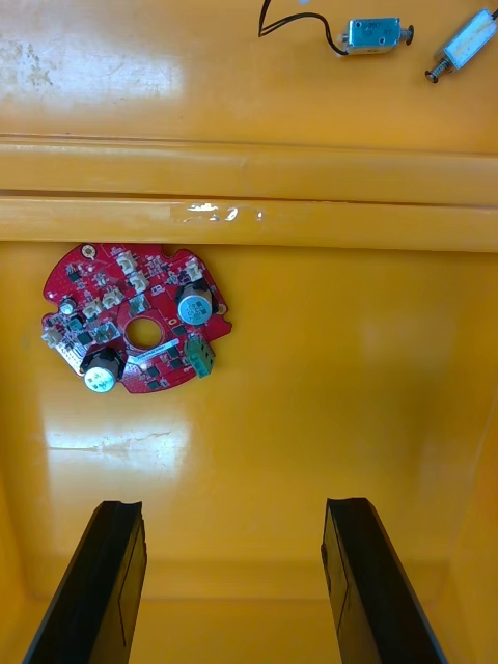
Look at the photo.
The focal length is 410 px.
Can you measure the spot at pixel 280,385 to the round red circuit board at 135,320? (in centimeters) -> 8.9 cm.
What depth would a depth sensor at the camera report for the round red circuit board at 135,320? (in centimeters) -> 21.5 cm.
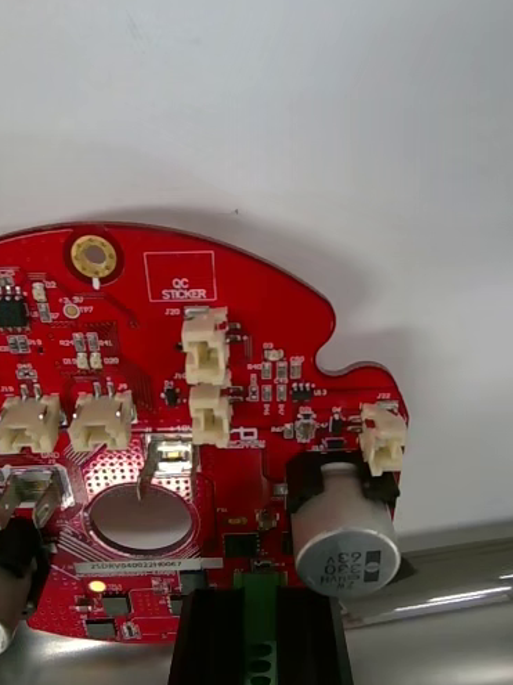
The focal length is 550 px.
Can you measure the round red circuit board at 156,364 to the metal tray at 502,599? (in centimeters) -> 10.7 cm.
What depth would a depth sensor at the camera report for the spot at pixel 97,251? (in centimeters) -> 7.7 cm.
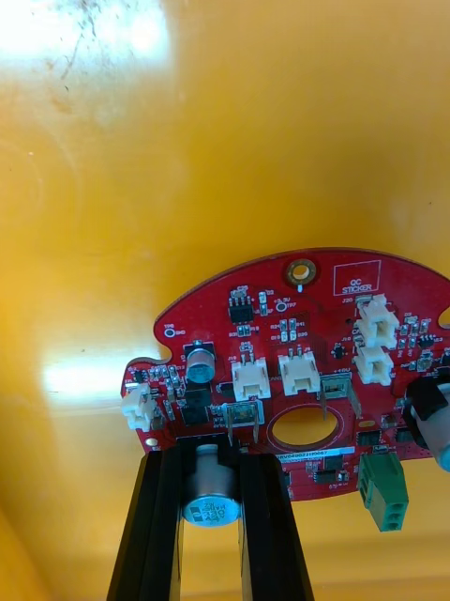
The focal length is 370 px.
Can you measure the spot at pixel 104,223 to the spot at pixel 339,154? (in centimeters) -> 6.2 cm.
What depth would a depth sensor at the camera report for the spot at pixel 294,408? (in centimeters) -> 11.1 cm.
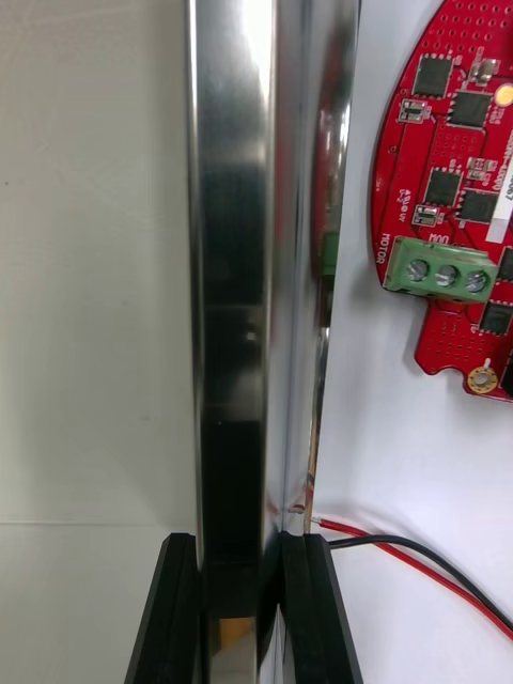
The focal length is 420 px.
Can you measure the spot at pixel 412,615 to the circuit board at 444,204? (in centimeters) -> 10.8 cm.
What depth would a depth sensor at the camera report for the circuit board at 444,204? (in centimeters) -> 7.9 cm.
